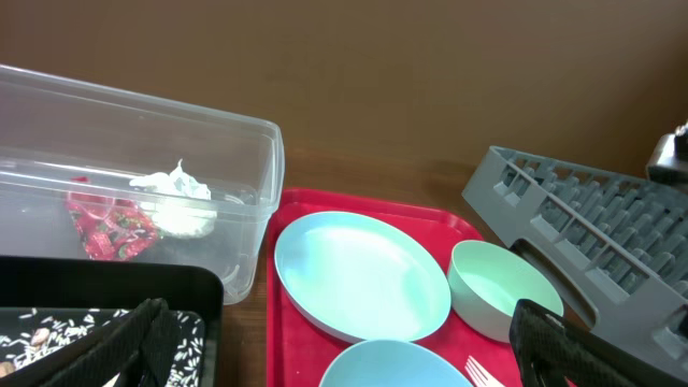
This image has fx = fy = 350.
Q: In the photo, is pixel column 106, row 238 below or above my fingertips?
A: Above.
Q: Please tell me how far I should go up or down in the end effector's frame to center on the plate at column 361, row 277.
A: 6.7in down.
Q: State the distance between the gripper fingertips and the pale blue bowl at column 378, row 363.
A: 7.2in.
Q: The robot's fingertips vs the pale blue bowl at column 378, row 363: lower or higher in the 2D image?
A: Higher.
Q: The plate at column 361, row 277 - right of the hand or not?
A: Yes.
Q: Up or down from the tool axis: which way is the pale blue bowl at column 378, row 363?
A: Down.
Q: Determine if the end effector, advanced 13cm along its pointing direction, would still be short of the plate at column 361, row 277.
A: Yes.
